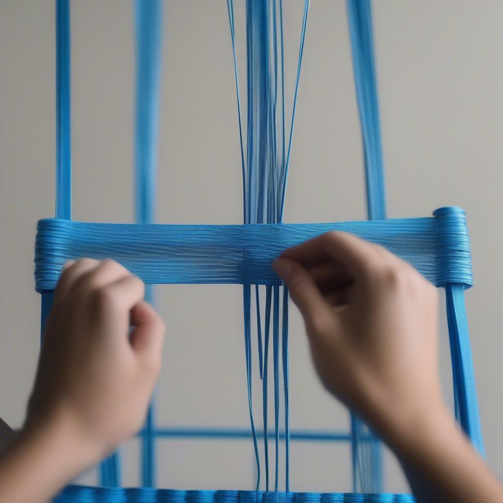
**Please tell me how long the blue webbing loop at (243, 247) is. Answer in m.**
0.280 m.

**Test: the blue webbing loop at (243, 247) width greater than 0.08 m? Reply YES or NO.**
NO.

**what is distance of the blue webbing loop at (243, 247) to the camera
Answer in m.**
0.485 m.

